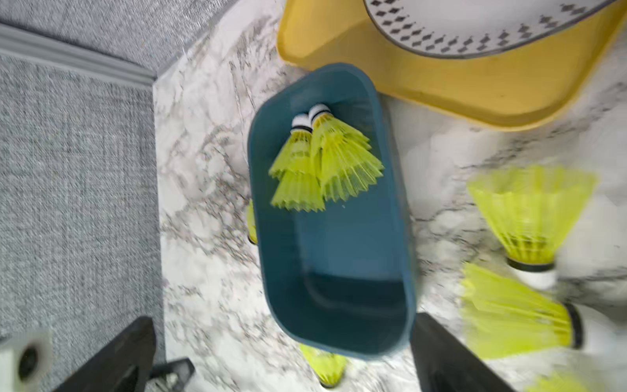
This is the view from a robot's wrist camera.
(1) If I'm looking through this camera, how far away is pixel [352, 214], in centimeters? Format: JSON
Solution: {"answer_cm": 30.6}
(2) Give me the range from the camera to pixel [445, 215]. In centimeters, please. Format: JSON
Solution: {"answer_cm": 25.6}
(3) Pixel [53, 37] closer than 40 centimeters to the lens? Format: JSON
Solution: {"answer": false}
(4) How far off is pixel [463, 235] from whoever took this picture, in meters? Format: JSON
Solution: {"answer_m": 0.249}
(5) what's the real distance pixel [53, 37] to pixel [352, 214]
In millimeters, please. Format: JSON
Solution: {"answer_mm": 736}
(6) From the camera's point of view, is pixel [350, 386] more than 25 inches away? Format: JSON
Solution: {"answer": false}
